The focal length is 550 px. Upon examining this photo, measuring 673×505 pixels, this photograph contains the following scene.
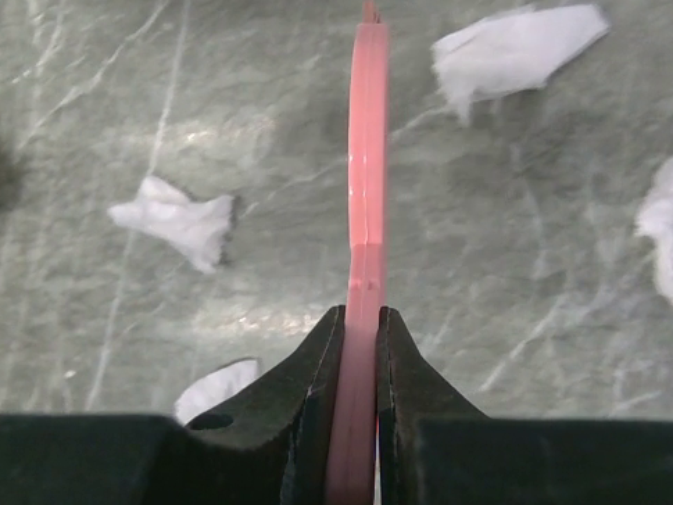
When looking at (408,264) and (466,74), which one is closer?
(466,74)

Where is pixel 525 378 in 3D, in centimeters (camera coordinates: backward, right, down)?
(-34.3, 12.2, 8.1)

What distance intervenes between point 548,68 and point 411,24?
0.088 m

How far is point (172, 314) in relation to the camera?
0.413 metres

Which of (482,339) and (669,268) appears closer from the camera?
(669,268)

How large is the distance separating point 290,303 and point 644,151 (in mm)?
245

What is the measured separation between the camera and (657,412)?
32.2cm

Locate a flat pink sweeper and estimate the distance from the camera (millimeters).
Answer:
(369,158), 145 millimeters

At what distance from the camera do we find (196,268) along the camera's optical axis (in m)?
0.402

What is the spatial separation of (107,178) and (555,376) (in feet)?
1.124

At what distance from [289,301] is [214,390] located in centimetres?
8.7

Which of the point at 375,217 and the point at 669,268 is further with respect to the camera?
the point at 669,268

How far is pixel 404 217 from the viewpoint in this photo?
1.152 feet

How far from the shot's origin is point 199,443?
1.42 inches

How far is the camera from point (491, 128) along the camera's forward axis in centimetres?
32.7

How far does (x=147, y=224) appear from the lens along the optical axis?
0.407 meters

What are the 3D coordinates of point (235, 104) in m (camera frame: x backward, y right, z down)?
(-0.374, -0.068, -0.100)

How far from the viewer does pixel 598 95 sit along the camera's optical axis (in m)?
0.306
